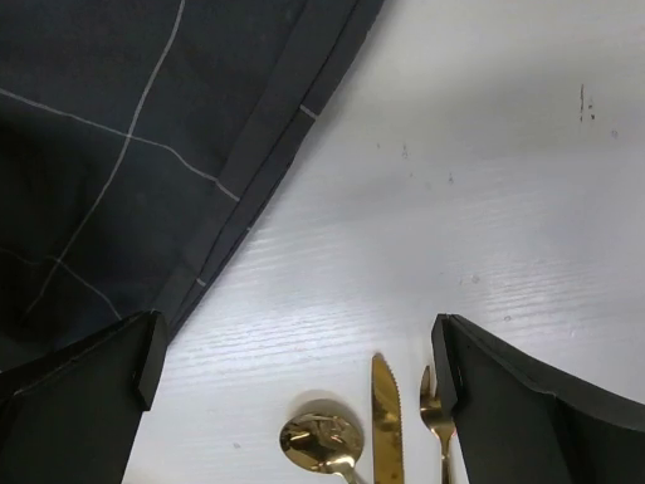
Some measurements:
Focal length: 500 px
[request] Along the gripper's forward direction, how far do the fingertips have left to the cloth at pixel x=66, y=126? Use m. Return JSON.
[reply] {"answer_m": 0.093}
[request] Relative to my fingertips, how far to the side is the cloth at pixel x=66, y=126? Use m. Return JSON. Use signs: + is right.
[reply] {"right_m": -0.100}
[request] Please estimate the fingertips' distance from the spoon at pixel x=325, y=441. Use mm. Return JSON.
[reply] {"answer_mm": 125}
